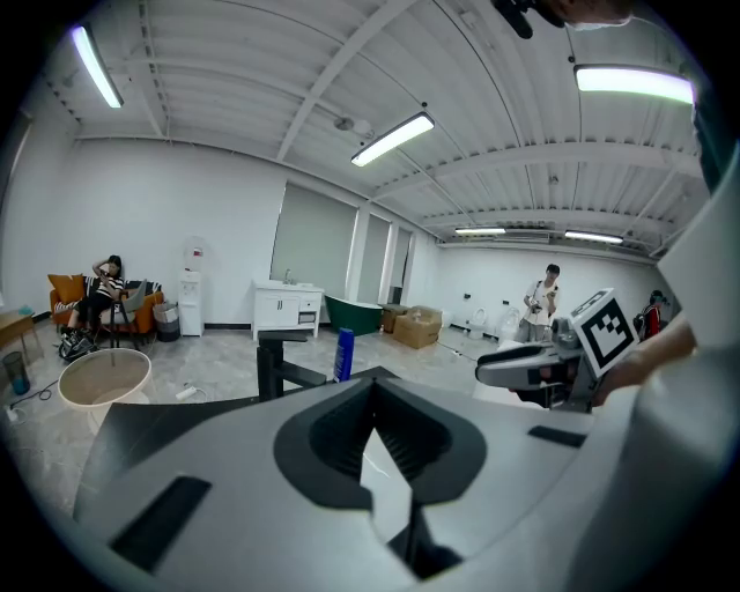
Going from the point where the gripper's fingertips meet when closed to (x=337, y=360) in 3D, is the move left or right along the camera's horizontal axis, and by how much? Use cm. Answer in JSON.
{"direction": "left", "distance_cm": 10.0}

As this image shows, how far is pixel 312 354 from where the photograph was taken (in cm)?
209.4

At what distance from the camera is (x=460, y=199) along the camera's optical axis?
284.0 centimetres

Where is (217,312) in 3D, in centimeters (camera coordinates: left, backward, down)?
(220.9, -204.7, 25.8)

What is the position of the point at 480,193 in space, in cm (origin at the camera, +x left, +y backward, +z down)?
(-188.5, -246.1, -174.6)

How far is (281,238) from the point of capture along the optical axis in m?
2.55

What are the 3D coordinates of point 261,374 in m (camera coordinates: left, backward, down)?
(0.231, -0.317, 0.168)

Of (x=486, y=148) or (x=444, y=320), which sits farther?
(x=444, y=320)

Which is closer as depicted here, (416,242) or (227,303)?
(227,303)

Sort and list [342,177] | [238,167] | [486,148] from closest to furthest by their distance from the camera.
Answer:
[486,148] → [238,167] → [342,177]

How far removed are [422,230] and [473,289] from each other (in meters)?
2.20

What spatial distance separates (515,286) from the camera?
12.095 feet

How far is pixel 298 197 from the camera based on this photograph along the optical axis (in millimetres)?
2587

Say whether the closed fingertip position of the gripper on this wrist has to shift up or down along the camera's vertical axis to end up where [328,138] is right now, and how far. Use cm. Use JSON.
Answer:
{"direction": "up", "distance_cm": 210.1}

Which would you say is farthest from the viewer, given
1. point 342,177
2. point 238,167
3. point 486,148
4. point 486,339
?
point 486,339

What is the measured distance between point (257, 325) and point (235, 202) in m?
1.79

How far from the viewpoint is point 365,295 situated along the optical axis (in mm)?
3894

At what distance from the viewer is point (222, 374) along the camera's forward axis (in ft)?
4.14

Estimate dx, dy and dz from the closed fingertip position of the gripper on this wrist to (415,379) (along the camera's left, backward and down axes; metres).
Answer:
(-0.519, -1.784, 0.943)

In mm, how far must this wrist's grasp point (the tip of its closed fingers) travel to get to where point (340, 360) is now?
367

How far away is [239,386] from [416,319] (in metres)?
2.70

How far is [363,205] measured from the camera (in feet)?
11.04

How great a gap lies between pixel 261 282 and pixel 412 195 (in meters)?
3.15

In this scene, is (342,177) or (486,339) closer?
(342,177)

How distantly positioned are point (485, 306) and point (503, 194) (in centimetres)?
296.9

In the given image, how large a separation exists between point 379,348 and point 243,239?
8.624 feet

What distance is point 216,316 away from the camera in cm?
204.1
